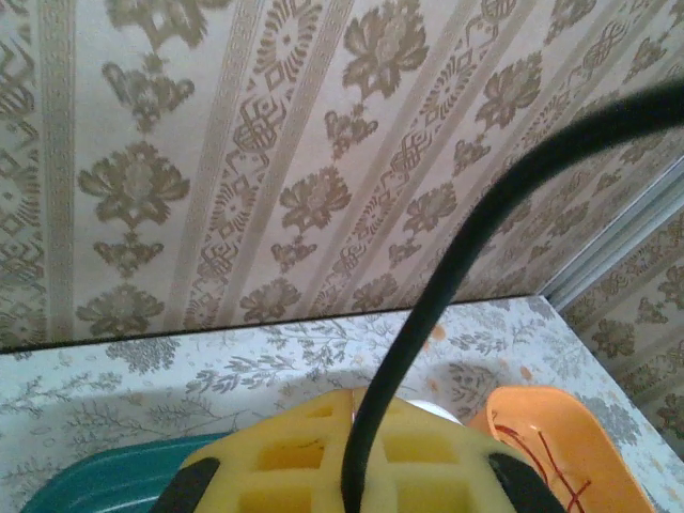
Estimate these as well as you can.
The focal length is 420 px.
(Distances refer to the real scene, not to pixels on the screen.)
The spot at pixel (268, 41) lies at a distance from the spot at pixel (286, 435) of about 23.9 centimetres.
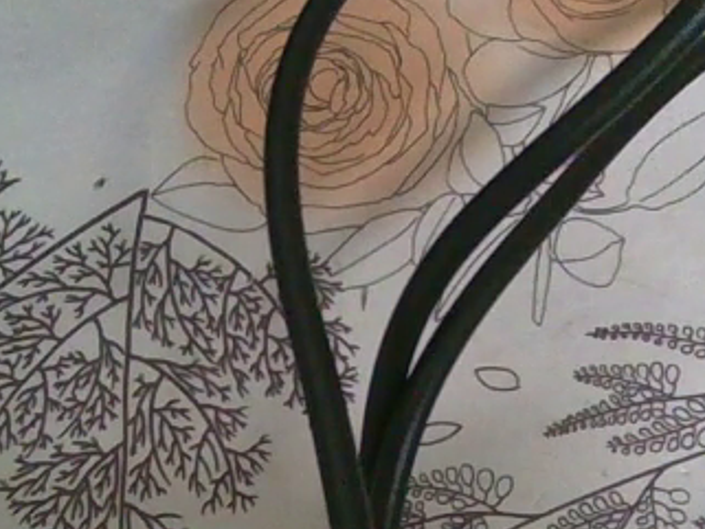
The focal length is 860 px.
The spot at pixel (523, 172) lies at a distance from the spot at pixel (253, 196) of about 4.2 centimetres.
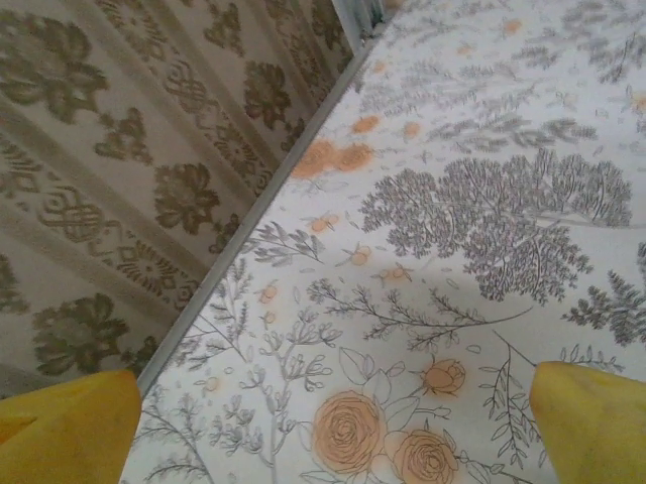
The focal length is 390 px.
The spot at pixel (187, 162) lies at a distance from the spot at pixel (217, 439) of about 23.2 centimetres.
